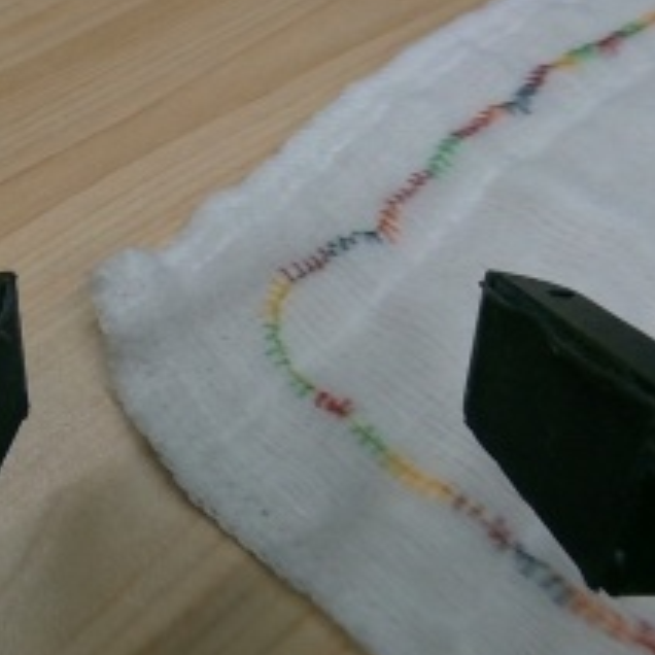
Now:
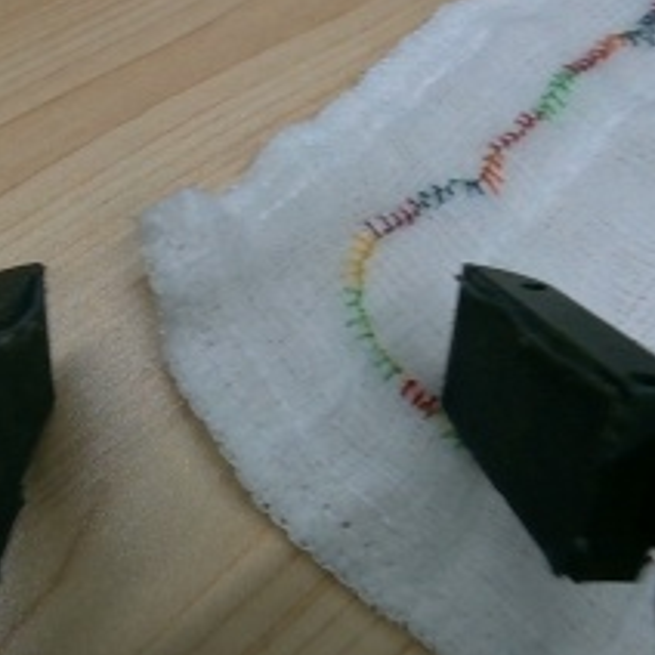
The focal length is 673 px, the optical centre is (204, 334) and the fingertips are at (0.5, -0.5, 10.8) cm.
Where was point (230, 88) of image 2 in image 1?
[170, 159]
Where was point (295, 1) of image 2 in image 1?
[228, 82]
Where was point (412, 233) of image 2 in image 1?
[321, 277]
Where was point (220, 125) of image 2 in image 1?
[162, 190]
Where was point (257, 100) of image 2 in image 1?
[194, 168]
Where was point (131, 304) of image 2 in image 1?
[84, 343]
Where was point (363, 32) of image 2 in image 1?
[284, 108]
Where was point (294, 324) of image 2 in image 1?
[220, 355]
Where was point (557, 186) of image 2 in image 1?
[442, 234]
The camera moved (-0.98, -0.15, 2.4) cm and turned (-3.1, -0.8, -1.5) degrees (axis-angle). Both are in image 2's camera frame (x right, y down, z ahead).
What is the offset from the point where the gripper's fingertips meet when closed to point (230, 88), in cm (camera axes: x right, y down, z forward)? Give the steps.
Same point in image 1: (170, 159)
Lens distortion: small
Corrected for the turn = (170, 159) rotated by (3.1, 0.8, 1.5) degrees = (184, 119)
Disparity in x = 184 - 230 = -46 px
Pixels from centre = 184 - 204 = -20 px
Depth = (focal length * move right - pixels from centre * move ahead) / disparity = (673 * (-0.98) - (-20) * 2.4) / (-46) = (-659.54 - (-48)) / (-46) = -611.54 / (-46) = 13.3 cm
Right of the camera = (x - centre x) * depth / focal length = (230 - 204) * 13.3 / 673 = 0.5 cm
Down from the camera = (y - centre y) * depth / focal length = (88 - 334) * 13.3 / 673 = -4.9 cm
Offset = (right, down, depth) - fingertips = (0.5, -4.9, 13.3) - (0.5, -0.5, 10.8) = (0.0, -4.4, 2.5) cm
Would the fingertips close on that exact spot? no
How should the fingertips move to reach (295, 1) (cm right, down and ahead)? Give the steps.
Same point in image 1: (228, 82)
Lens distortion: small
Corrected for the turn = (228, 82) rotated by (3.1, 0.8, 1.5) degrees = (245, 40)
Disparity in x = 245 - 295 = -50 px
Pixels from centre = 245 - 204 = 41 px
Depth = (focal length * move right - pixels from centre * move ahead) / disparity = (673 * (-0.98) - 41 * 2.4) / (-50) = (-659.54 - 98.4) / (-50) = -757.94 / (-50) = 15.2 cm
Right of the camera = (x - centre x) * depth / focal length = (295 - 204) * 15.2 / 673 = 2.1 cm
Down from the camera = (y - centre y) * depth / focal length = (1 - 334) * 15.2 / 673 = -7.5 cm
Offset = (right, down, depth) - fingertips = (2.1, -7.5, 15.2) - (0.5, -0.5, 10.8) = (1.6, -7.0, 4.4) cm
Would the fingertips close on that exact spot? no
